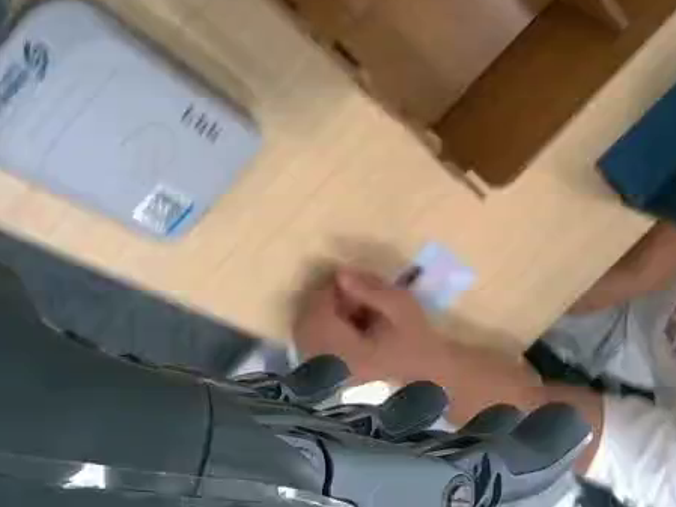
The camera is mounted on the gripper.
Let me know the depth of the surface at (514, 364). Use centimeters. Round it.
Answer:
The depth is 68 cm.
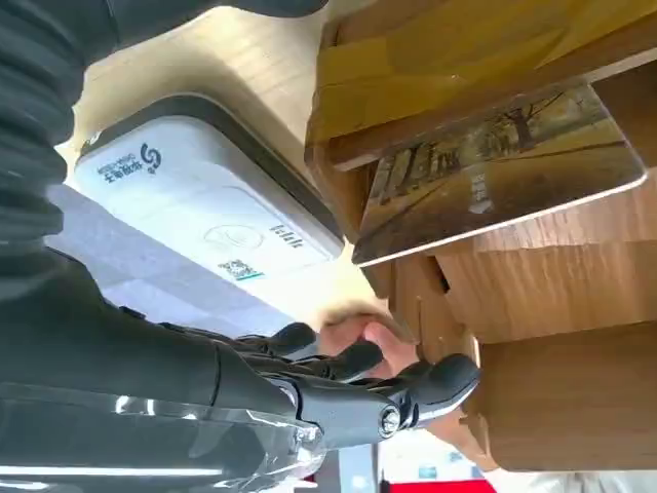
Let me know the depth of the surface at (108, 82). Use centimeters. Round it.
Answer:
The depth is 20 cm.
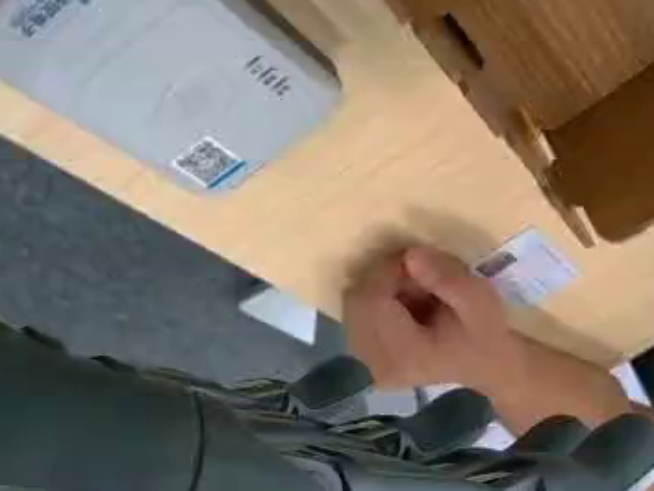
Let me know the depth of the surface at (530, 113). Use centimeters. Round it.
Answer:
The depth is 31 cm.
